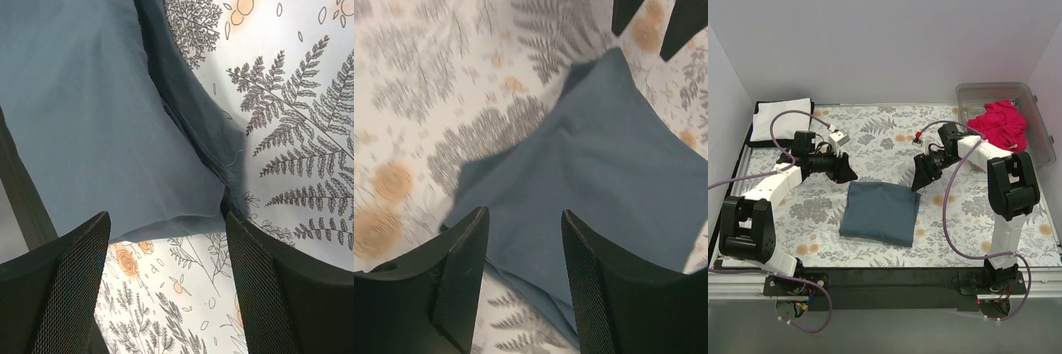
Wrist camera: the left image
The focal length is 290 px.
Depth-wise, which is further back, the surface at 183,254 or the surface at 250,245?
The surface at 183,254.

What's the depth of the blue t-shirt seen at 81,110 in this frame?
Around 0.212 m.

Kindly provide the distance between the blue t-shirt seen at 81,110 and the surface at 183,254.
Around 0.134 m.

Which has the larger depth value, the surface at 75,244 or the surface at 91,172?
The surface at 91,172.

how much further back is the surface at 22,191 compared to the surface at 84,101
Around 0.209 m.

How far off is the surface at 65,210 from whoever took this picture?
Around 0.262 m.

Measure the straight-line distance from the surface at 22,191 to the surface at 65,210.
Around 0.199 m.

